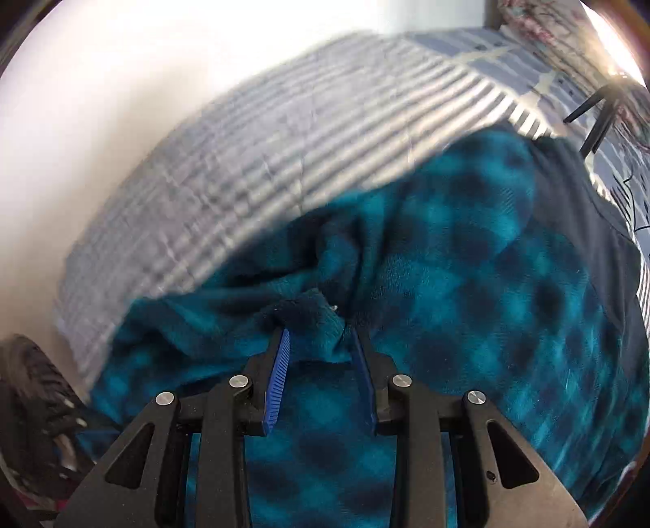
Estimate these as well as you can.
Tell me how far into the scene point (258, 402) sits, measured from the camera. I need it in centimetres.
7.0 centimetres, roughly.
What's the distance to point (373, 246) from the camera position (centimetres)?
Roughly 16.9 centimetres from the viewpoint.
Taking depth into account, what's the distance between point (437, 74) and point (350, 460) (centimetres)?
I get 44.9 centimetres.
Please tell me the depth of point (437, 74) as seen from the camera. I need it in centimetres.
Looks like 24.3 centimetres.
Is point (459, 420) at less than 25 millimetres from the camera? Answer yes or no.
no
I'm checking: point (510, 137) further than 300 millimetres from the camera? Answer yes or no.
no
